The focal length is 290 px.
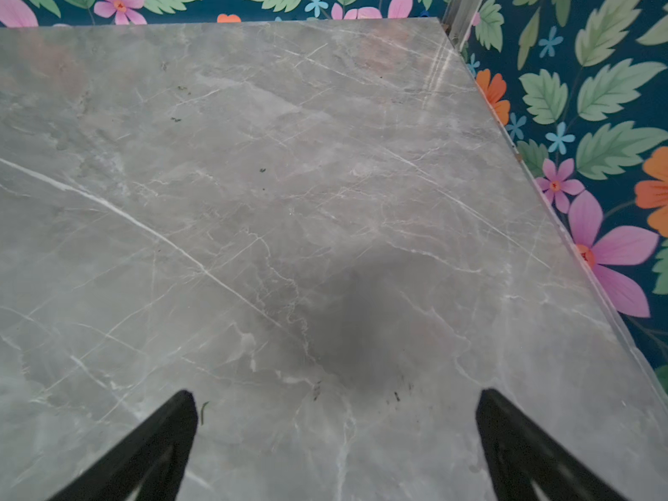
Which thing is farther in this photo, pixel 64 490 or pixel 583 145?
pixel 583 145

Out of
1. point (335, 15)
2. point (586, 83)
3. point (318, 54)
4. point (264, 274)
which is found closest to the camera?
point (264, 274)

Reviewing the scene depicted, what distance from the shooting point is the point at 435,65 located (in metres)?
0.377

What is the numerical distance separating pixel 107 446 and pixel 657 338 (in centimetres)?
41.5

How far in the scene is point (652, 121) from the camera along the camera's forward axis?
247 millimetres

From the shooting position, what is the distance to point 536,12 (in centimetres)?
32.8

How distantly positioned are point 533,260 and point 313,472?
242 mm

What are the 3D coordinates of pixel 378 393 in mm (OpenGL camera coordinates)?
(31, -92, -200)

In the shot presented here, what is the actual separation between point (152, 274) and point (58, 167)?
14.2cm

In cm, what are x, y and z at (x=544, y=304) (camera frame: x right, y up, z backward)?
(17.6, -4.2, -24.5)

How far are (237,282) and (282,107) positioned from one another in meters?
0.192

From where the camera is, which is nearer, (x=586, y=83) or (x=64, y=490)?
(x=64, y=490)

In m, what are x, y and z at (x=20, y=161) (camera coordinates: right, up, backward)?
(-0.282, 0.074, -0.249)

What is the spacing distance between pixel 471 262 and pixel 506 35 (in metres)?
0.300

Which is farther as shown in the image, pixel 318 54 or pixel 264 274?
pixel 318 54

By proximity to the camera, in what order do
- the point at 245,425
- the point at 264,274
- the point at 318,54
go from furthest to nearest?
the point at 318,54 → the point at 264,274 → the point at 245,425

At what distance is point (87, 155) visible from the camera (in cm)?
25.9

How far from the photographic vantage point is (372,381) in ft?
0.668

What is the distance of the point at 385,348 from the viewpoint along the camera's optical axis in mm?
214

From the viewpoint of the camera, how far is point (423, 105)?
0.339m

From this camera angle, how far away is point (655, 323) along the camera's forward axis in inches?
9.71

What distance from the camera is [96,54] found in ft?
1.041

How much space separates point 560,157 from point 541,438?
33.6 cm
